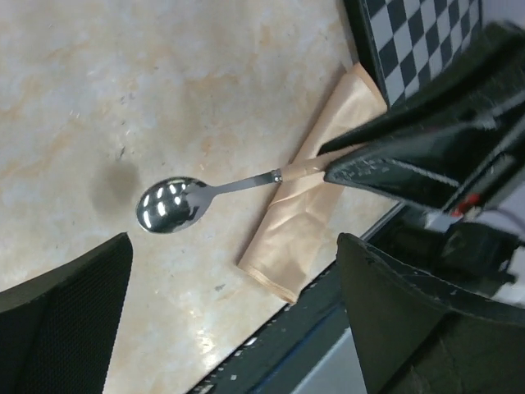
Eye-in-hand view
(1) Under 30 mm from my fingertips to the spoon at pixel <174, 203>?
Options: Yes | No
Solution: No
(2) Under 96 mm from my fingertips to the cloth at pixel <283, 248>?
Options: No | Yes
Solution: No
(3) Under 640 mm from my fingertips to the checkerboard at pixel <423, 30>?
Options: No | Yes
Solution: Yes
